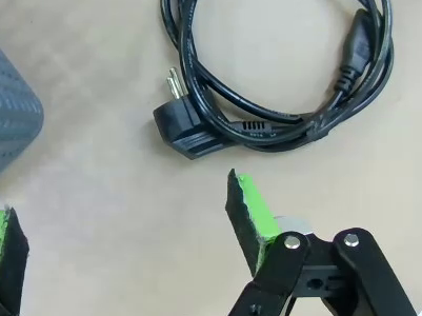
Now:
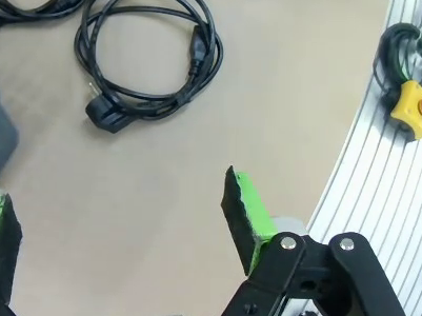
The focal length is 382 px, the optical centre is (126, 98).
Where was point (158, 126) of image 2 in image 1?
[267, 161]
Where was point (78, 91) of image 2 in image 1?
[151, 70]
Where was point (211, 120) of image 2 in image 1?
[343, 170]
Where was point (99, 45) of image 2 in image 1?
[201, 3]
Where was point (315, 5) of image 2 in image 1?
out of view
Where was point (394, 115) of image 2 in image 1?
out of view
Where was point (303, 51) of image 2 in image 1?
out of view
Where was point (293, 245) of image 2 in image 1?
on the gripper
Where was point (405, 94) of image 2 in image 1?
out of view
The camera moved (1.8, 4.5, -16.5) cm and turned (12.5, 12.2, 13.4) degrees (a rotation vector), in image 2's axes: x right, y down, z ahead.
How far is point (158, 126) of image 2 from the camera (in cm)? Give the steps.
In image 1: (267, 161)
Lens distortion: too large to triangulate
Depth by eye: about 39.7 cm
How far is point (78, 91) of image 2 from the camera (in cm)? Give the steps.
In image 1: (151, 70)
Lens distortion: small
With the camera's turn undone = (151, 70) rotated by (-12.5, -12.2, -13.4) degrees = (72, 158)
Disparity in y = 158 - 91 = 67 px
Pixels from centre = 158 - 98 = 60 px
Depth = (focal length * move down - pixels from centre * move ahead) / disparity = (382 * 4.5 - 60 * (-16.5)) / 67 = (1719 - (-990)) / 67 = 2709 / 67 = 40.4 cm
